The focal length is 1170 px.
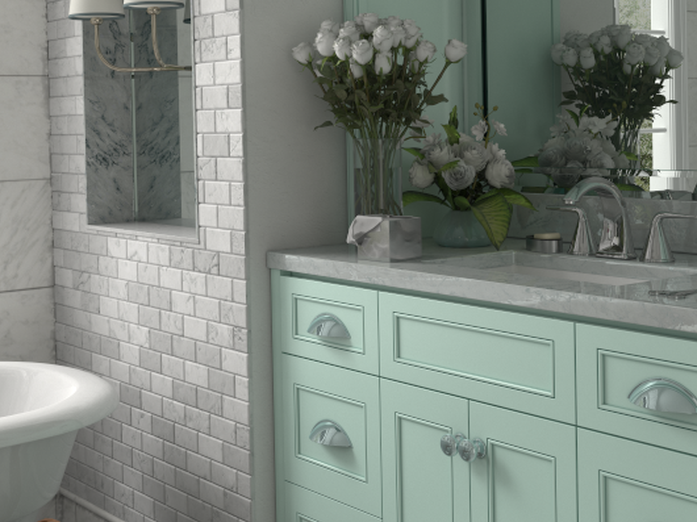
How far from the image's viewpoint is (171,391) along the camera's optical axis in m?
3.53

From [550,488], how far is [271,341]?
39.2 inches

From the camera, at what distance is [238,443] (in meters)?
3.27

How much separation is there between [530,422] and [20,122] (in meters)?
2.25

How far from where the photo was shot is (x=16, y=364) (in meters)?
3.60

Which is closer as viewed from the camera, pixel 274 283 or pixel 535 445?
pixel 535 445

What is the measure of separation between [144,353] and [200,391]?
1.09ft

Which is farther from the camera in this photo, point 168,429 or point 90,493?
point 90,493

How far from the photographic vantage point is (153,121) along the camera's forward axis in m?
3.85

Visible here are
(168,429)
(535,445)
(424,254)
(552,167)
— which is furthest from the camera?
(168,429)

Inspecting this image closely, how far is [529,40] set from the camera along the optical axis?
337cm

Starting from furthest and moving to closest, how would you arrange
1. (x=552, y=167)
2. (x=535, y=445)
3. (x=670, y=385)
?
(x=552, y=167) → (x=535, y=445) → (x=670, y=385)

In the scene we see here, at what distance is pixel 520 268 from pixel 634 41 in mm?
669

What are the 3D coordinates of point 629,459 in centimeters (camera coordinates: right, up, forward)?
(54, -38, 235)

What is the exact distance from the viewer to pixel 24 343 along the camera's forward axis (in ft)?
13.3

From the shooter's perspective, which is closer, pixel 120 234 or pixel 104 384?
pixel 104 384

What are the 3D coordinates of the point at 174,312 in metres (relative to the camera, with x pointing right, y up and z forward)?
(-0.52, -0.15, 3.49)

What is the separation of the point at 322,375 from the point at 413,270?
459 millimetres

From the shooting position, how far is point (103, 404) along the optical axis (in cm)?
318

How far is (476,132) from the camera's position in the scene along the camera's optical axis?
321cm

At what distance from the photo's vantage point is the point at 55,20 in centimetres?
396

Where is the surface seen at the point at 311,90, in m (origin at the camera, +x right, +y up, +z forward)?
(-0.11, 0.48, 3.27)

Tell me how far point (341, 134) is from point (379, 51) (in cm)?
43
